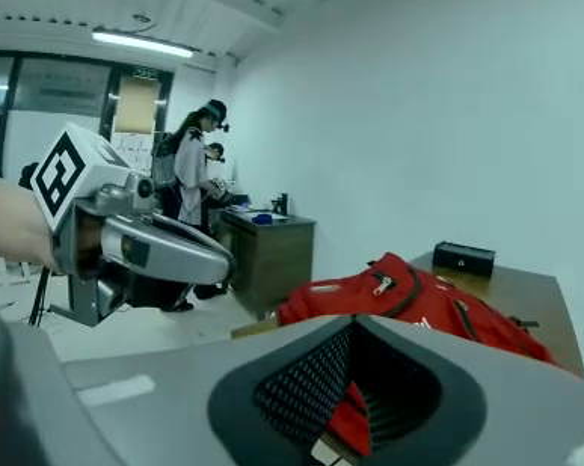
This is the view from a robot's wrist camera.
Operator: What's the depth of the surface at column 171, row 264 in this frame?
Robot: Around 17.0 cm.
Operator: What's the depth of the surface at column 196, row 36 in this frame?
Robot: Around 267.0 cm.
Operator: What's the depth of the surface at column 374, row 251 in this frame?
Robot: Around 131.5 cm.
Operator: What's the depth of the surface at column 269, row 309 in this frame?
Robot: Around 176.2 cm.
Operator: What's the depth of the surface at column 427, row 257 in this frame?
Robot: Around 89.3 cm.
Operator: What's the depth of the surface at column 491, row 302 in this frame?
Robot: Around 46.6 cm.
